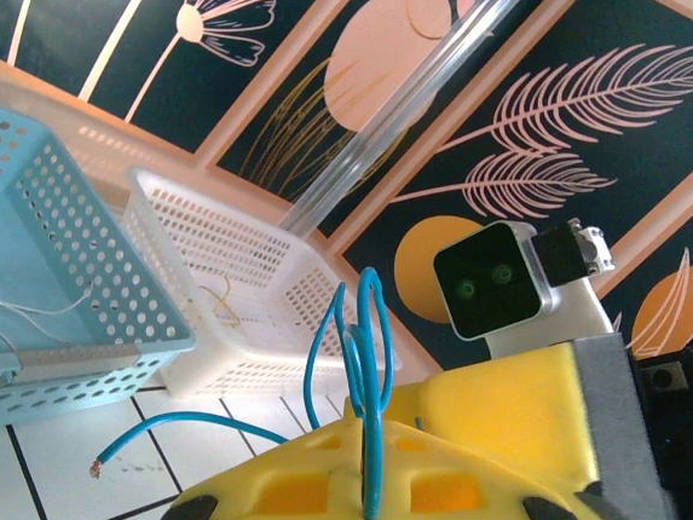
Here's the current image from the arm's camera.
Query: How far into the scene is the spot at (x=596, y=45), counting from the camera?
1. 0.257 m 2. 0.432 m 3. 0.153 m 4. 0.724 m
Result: 4. 0.724 m
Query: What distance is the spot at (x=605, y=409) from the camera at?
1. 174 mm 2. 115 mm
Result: 2. 115 mm
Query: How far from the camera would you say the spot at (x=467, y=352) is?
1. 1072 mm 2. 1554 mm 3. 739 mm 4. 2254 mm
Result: 3. 739 mm
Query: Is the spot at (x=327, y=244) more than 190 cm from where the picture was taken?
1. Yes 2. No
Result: 2. No
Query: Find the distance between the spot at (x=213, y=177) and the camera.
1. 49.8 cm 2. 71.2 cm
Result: 2. 71.2 cm
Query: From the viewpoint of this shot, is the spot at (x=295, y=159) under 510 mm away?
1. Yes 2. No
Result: 2. No
